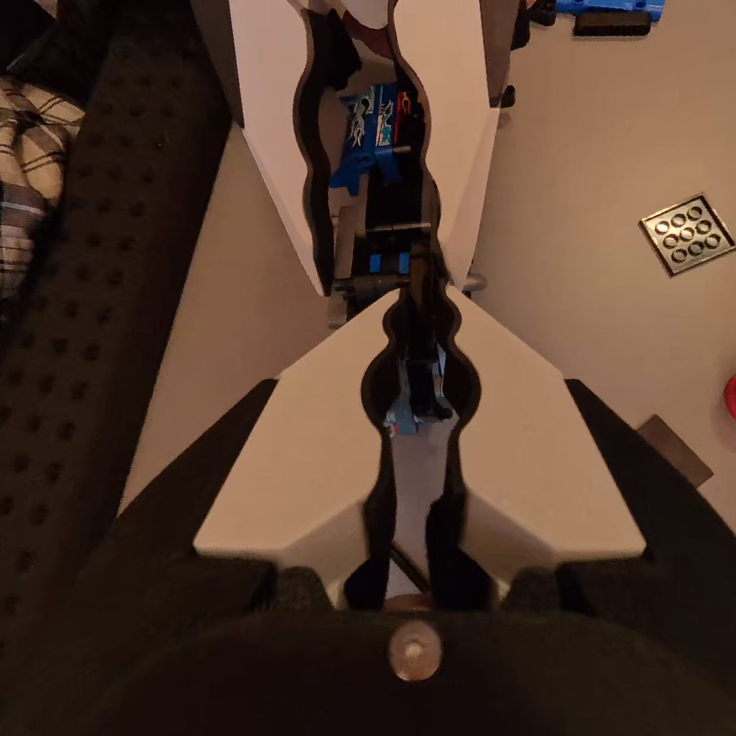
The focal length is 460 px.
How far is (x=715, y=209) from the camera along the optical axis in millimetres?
196

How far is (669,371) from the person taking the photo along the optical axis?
195 mm

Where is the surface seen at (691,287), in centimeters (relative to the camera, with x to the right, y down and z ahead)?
(15.3, -3.8, 19.6)

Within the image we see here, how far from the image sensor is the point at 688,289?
0.643 ft

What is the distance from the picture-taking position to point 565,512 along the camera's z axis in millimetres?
67

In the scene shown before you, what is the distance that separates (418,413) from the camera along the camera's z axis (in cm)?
17.6

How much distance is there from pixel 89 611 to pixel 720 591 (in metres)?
0.079

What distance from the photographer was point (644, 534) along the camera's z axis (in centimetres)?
6.3

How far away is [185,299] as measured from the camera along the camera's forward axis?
11.16 inches

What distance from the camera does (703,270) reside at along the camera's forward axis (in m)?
0.195

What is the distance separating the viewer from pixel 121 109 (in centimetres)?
29.5

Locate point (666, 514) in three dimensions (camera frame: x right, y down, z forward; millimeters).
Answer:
(45, 22, 65)

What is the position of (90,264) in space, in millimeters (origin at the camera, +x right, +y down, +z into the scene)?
(-157, -62, 282)
